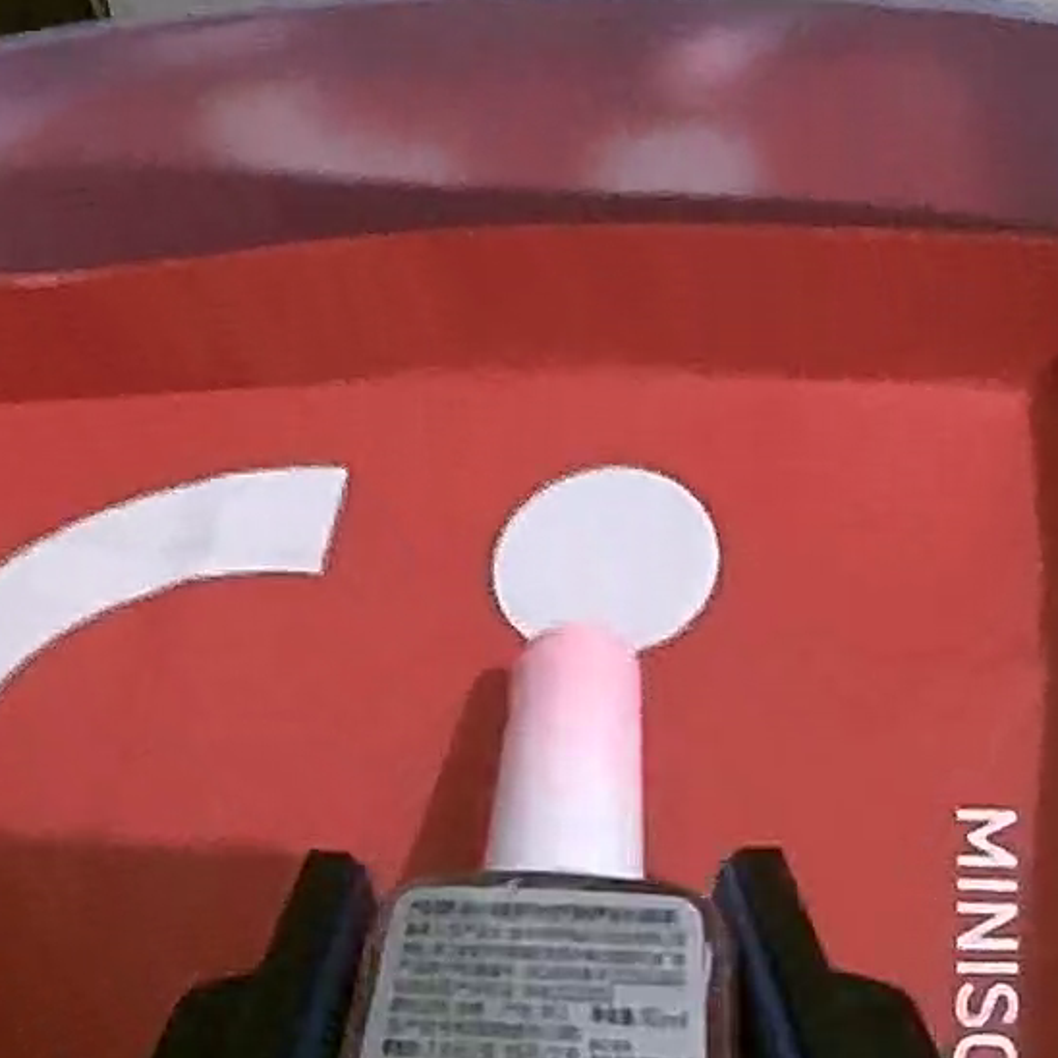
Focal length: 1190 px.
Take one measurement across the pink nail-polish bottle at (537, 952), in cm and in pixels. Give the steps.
True span ≈ 3.1 cm
Edge pixels: (365, 952), (728, 952)
Span in pixels = 728 − 365 = 363 px
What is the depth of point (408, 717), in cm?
16.2
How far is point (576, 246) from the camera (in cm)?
17.1
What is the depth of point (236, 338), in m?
0.192
